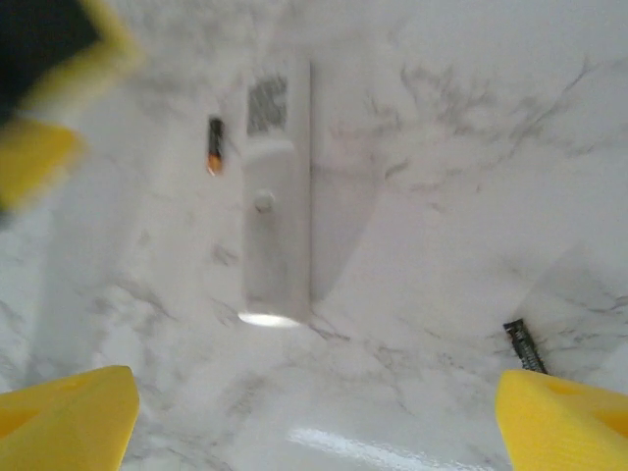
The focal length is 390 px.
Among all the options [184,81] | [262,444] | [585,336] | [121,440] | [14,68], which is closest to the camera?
[121,440]

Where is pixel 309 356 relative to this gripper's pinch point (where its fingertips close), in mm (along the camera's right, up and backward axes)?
(-3, -40, -156)

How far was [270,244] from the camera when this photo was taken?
246mm

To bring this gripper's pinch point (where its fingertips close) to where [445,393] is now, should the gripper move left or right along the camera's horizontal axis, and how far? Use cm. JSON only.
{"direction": "right", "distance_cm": 7.1}

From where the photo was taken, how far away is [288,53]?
27.5cm

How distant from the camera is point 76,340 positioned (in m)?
0.369

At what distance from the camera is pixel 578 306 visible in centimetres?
18.3

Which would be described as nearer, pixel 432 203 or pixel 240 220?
pixel 432 203

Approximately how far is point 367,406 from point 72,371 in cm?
30.1

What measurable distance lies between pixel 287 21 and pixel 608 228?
240 mm

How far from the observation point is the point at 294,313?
248 mm

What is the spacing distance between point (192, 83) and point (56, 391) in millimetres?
296

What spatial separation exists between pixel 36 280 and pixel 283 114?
1.133ft

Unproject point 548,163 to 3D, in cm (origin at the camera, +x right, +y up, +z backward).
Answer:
(11.8, 3.8, -19.3)

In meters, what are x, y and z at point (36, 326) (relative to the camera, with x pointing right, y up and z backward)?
(-0.293, -0.093, -0.405)

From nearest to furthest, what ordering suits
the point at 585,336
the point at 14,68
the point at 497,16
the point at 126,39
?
1. the point at 14,68
2. the point at 126,39
3. the point at 585,336
4. the point at 497,16

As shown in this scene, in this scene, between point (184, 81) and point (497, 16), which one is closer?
point (497, 16)

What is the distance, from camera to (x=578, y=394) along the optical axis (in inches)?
2.96

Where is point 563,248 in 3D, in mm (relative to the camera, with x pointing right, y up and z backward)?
(122, -5, -187)

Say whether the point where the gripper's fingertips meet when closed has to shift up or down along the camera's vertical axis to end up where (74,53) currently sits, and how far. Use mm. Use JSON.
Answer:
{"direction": "up", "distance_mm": 97}

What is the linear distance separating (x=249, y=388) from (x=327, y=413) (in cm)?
6.1

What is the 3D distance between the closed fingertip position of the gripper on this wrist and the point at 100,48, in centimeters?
13.3

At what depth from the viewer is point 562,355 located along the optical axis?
7.25 inches

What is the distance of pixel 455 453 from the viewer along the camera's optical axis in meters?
0.203

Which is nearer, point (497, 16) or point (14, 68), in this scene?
point (14, 68)

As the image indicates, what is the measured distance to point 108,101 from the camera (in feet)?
1.230

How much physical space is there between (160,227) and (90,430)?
267mm
